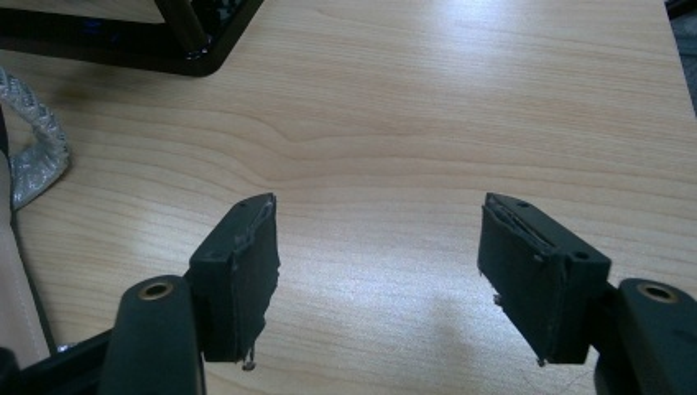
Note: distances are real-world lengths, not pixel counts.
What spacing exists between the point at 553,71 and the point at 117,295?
0.245 meters

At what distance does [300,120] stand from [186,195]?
0.070m

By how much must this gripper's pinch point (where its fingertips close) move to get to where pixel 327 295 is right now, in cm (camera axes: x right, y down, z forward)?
(-1.7, 3.4, 3.5)

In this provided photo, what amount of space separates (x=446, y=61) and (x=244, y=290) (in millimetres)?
183

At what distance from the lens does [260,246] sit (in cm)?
8.4

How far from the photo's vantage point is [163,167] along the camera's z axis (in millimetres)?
187

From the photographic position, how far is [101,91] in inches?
8.67

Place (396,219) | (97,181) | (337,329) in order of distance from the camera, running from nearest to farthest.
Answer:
(337,329)
(396,219)
(97,181)

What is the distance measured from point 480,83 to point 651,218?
102 mm

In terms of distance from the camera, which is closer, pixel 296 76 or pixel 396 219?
pixel 396 219

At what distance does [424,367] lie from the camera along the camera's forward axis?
0.431 feet

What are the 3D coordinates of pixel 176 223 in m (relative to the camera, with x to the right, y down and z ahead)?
(-0.082, 0.012, 0.170)

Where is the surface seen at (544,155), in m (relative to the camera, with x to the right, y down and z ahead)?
(0.095, -0.020, 0.171)

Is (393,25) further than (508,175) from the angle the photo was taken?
Yes

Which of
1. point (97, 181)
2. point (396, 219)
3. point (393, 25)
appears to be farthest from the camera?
point (393, 25)

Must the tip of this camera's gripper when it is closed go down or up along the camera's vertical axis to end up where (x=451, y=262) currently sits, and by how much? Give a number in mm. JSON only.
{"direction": "down", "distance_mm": 21}

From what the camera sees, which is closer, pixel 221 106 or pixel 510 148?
pixel 510 148

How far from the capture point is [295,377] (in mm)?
133

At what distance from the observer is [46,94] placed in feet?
0.731

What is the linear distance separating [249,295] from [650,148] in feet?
0.633

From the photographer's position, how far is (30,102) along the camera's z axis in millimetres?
164

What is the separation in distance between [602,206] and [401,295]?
97 millimetres

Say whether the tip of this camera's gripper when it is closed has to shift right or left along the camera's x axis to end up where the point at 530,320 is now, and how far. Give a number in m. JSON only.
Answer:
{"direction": "right", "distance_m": 0.031}

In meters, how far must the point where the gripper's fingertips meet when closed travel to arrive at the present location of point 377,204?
0.054

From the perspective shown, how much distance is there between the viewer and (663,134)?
171 millimetres

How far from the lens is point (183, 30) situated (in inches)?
7.89

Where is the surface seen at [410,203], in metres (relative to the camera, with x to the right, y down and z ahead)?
(0.029, 0.003, 0.165)
